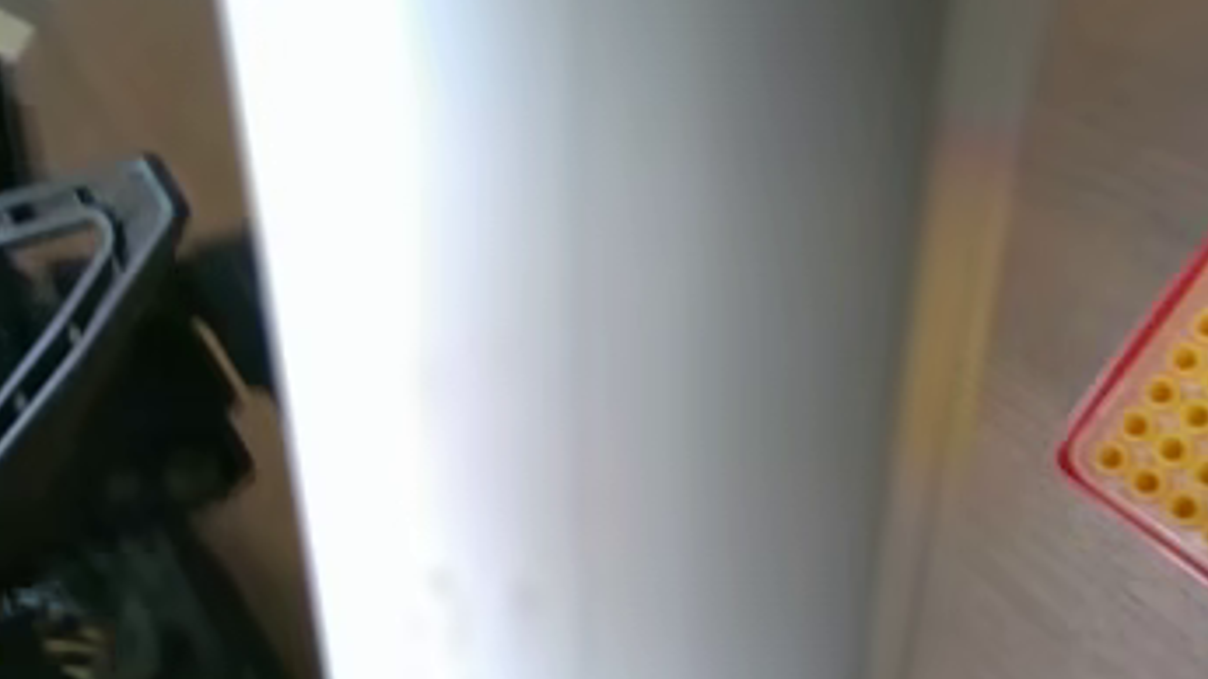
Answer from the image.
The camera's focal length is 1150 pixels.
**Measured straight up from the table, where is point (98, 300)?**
22.5 cm

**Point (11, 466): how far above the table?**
22.6 cm

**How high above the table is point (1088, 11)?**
0.0 cm

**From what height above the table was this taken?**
33.0 cm

